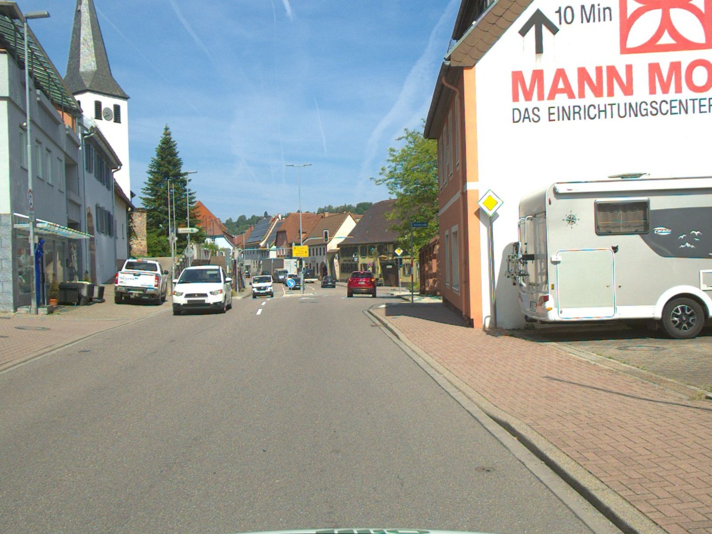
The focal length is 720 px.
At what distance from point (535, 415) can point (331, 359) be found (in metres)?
5.36

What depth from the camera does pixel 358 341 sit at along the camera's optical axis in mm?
14991

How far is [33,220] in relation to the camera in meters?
22.8

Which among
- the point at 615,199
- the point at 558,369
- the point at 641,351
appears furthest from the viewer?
the point at 615,199

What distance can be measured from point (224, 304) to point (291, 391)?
15276 millimetres

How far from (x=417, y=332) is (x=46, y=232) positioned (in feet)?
42.3

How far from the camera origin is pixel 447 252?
76.0 ft

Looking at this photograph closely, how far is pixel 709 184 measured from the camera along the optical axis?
43.7ft

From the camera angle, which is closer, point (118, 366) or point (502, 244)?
point (118, 366)

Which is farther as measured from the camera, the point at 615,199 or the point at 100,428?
the point at 615,199

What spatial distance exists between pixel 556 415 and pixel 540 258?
6907 millimetres

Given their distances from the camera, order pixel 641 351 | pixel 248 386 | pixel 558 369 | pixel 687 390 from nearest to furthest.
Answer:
pixel 687 390 < pixel 248 386 < pixel 558 369 < pixel 641 351

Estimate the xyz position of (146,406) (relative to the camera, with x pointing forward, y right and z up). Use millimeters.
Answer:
(7729, -2269, -1447)

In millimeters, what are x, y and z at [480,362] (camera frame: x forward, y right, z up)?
(11071, 1905, -1394)

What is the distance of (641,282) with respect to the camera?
13412 millimetres

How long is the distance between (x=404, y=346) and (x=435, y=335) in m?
1.81

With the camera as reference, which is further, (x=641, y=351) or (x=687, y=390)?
(x=641, y=351)

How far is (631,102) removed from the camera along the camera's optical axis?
641 inches

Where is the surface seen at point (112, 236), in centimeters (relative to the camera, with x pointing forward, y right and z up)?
(4431, -1514, 184)

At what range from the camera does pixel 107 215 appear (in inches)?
1690

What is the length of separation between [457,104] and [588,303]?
5.95m

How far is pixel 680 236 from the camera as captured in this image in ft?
43.8

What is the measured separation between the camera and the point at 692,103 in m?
16.2
